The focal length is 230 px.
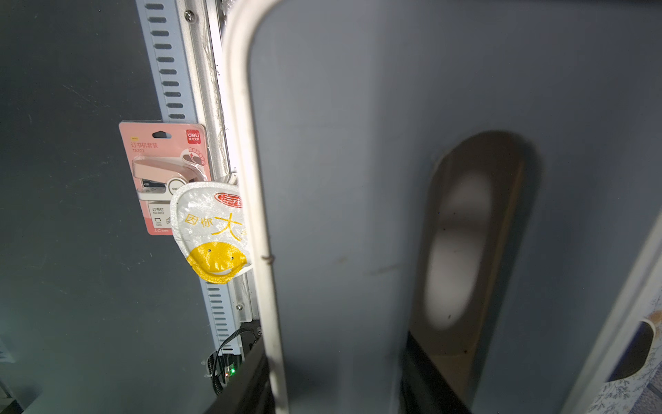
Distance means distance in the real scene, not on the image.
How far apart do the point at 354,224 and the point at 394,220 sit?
0.011m

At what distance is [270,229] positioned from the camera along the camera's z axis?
6.3cm

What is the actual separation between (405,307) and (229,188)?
17.5 cm

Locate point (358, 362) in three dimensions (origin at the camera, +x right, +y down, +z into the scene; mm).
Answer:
(8, 50, 80)

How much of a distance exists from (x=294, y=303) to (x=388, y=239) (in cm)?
3.4

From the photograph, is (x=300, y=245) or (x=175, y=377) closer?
(x=300, y=245)

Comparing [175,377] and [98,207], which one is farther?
[175,377]

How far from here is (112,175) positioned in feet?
0.948

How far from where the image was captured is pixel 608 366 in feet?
0.292

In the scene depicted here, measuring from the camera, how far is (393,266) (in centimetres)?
6.8

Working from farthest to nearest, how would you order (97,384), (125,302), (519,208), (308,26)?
(97,384)
(125,302)
(519,208)
(308,26)

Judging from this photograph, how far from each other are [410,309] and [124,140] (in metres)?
0.353

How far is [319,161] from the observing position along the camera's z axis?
5.7 centimetres

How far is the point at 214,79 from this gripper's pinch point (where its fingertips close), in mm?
278

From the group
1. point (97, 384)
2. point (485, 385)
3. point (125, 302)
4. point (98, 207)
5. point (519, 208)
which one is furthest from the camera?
point (97, 384)

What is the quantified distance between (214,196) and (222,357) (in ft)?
1.054

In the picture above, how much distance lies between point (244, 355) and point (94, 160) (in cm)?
33.2

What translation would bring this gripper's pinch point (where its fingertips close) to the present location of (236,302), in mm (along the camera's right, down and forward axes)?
(-154, 85, 268)

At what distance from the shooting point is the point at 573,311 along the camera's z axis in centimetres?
8.1

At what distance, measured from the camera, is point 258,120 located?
53mm

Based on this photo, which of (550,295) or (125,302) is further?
(125,302)

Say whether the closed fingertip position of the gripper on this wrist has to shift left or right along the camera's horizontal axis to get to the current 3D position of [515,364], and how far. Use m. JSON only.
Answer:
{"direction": "right", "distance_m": 0.069}

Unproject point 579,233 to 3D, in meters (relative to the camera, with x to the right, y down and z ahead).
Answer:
(0.074, 0.007, 0.070)

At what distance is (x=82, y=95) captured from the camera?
25.9cm

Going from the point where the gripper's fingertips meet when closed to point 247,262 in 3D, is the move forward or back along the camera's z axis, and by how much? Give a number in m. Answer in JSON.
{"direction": "forward", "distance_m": 0.133}

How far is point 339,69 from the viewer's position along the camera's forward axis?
0.051 metres

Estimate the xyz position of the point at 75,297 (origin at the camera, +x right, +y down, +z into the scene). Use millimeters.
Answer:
(-391, 125, 348)
